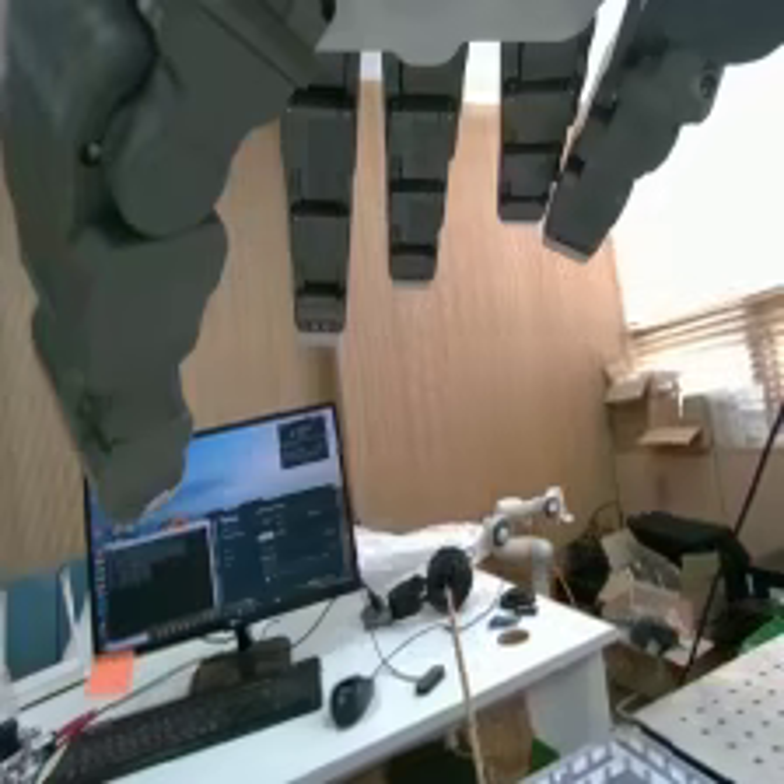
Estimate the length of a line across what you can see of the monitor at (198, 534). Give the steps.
Physical size ~ 53.4 cm
Endpoints: (90, 560), (346, 500)
Size in the image = sqrt((346 - 90)**2 + (560 - 500)**2) = 263 px
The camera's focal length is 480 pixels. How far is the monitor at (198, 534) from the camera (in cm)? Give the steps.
Depth = focal length * physical size / size in the image = 480 * 53.4 / 263 = 97.5 cm
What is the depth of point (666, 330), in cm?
331.3
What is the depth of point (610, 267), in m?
3.665
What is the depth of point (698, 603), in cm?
212.0
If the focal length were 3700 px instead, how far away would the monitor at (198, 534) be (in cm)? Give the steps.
Depth = focal length * physical size / size in the image = 3700 * 53.4 / 263 = 751.3 cm
